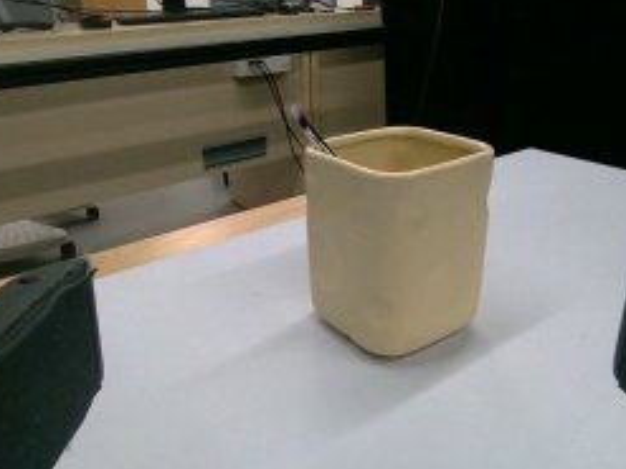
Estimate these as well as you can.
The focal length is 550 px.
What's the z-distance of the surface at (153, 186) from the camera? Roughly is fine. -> Approximately 152 cm.
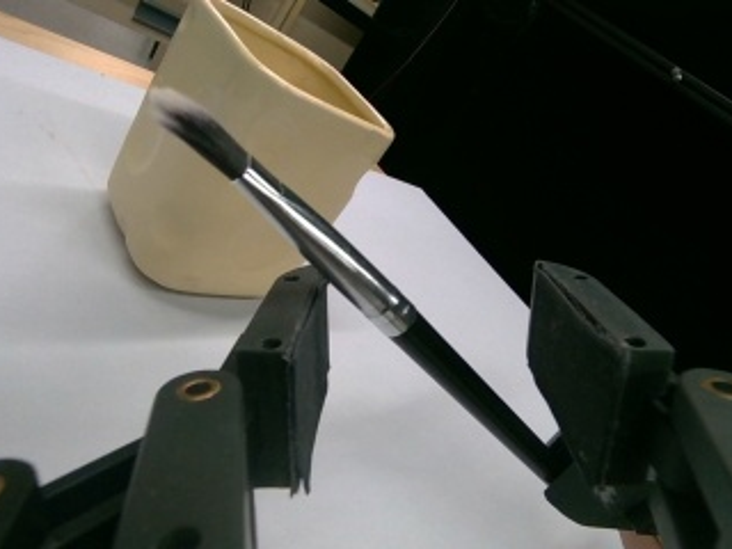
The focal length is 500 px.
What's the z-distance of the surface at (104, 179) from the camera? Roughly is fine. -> Approximately 26 cm.
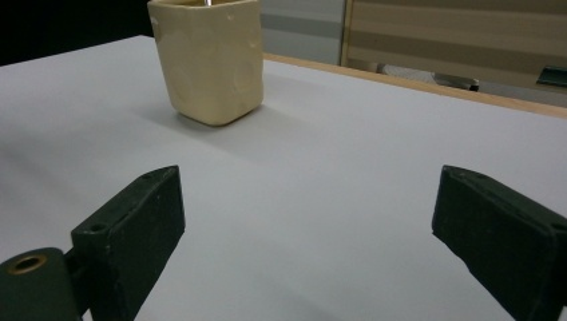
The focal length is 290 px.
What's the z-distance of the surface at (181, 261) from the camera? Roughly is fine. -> Approximately 16 cm.
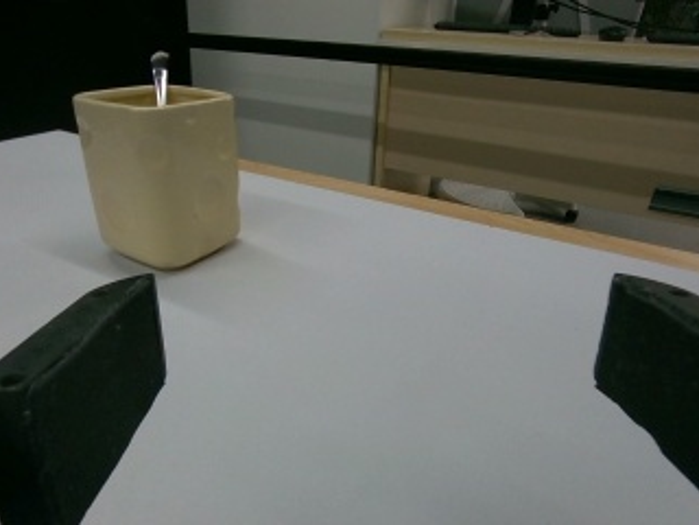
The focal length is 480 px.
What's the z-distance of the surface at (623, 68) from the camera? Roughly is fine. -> Approximately 92 cm.
